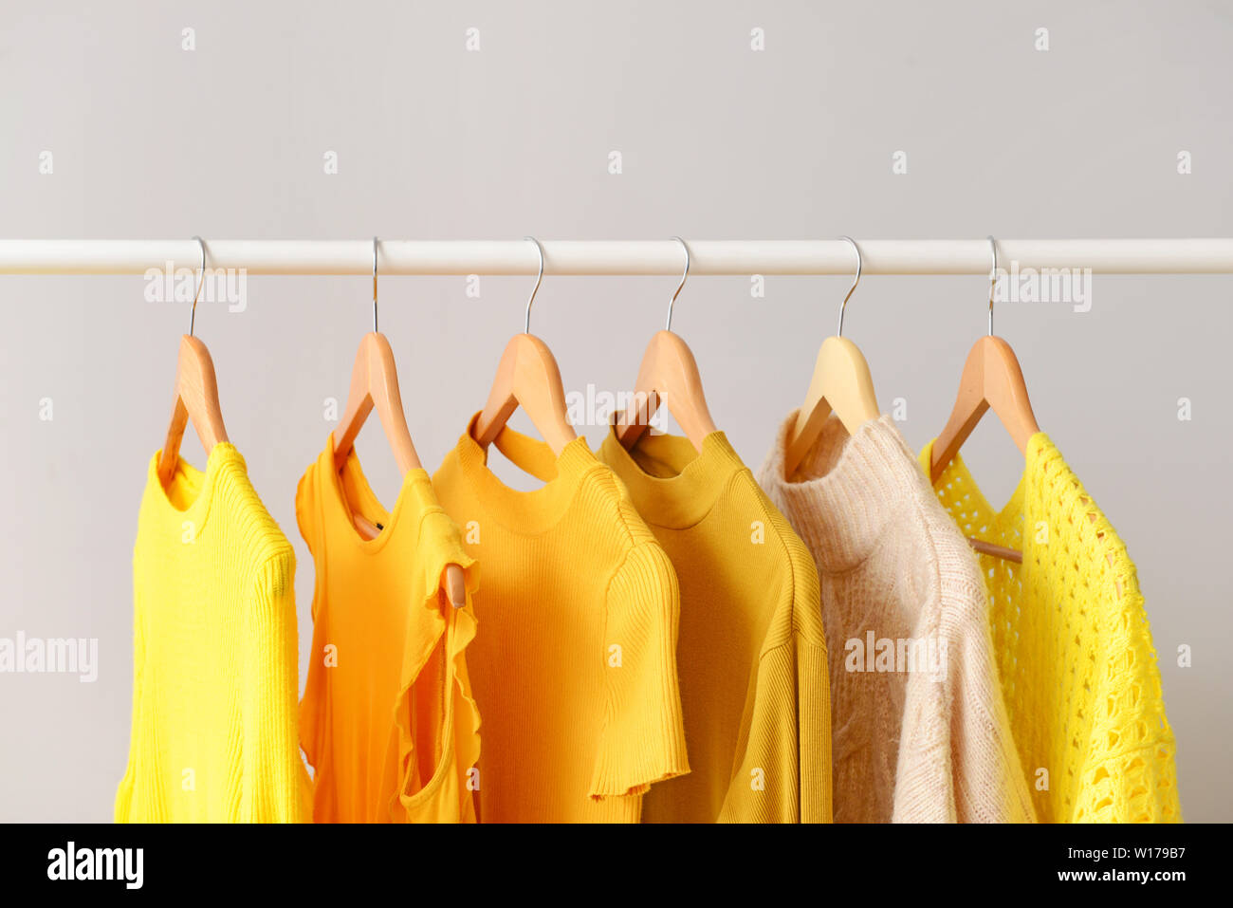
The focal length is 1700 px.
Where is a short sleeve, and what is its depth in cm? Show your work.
Pixel: (640, 678)
Opposite edges: (635, 792), (648, 543)
Apparent span = sqrt((648 - 635)^2 + (792 - 543)^2) = 249 px
Actual span: about 16.2 cm
Depth = focal length * actual span / apparent span = 1700 * 16.2 / 249 = 110.6 cm
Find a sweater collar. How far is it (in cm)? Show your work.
Pixel: (845, 488)
Opposite edges: (796, 529), (903, 438)
Apparent span = sqrt((903 - 796)^2 + (529 - 438)^2) = 140 px
Actual span: about 10.1 cm
Depth = focal length * actual span / apparent span = 1700 * 10.1 / 140 = 122.6 cm
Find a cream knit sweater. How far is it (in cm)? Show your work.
Pixel: (899, 637)
Opposite edges: (833, 415), (950, 822)
Apparent span = sqrt((950 - 833)^2 + (822 - 415)^2) = 423 px
Actual span: about 29.3 cm
Depth = focal length * actual span / apparent span = 1700 * 29.3 / 423 = 117.8 cm
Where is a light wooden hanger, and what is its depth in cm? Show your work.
Pixel: (394, 422)
Opposite edges: (375, 237), (456, 607)
Apparent span = sqrt((456 - 375)^2 + (607 - 237)^2) = 379 px
Actual span: about 27.3 cm
Depth = focal length * actual span / apparent span = 1700 * 27.3 / 379 = 122.5 cm
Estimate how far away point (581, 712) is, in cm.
117.9
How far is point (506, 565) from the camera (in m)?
1.215
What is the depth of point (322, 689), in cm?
122.6
